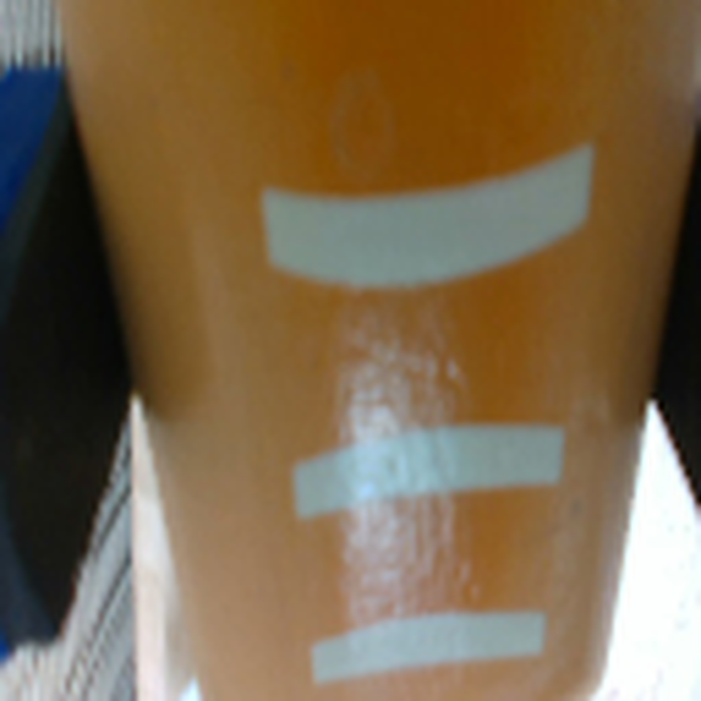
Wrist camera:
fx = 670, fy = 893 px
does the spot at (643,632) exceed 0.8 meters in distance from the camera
No.
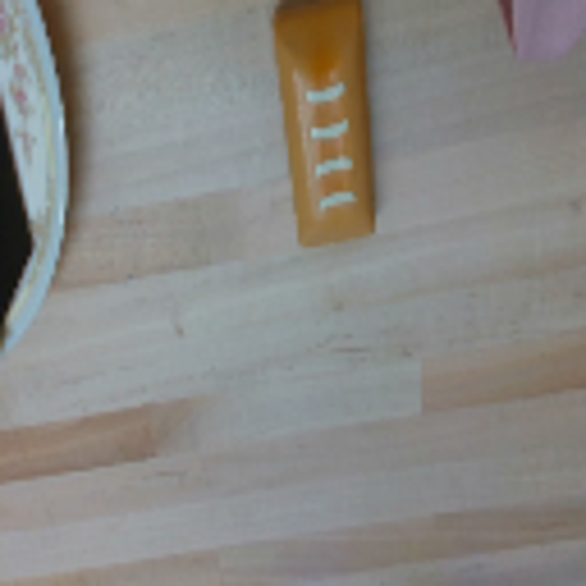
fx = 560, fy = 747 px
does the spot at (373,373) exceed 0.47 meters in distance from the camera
No.
